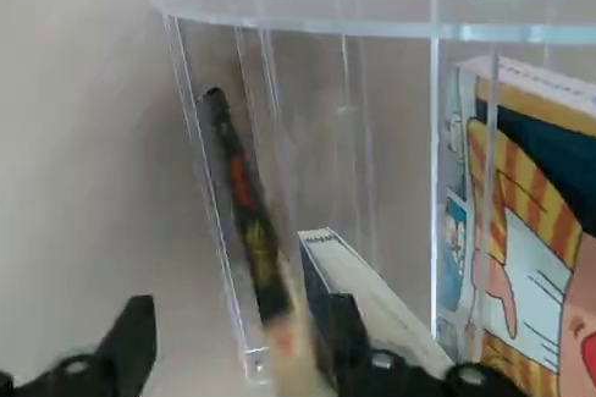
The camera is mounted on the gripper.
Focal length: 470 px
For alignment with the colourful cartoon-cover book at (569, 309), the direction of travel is right.
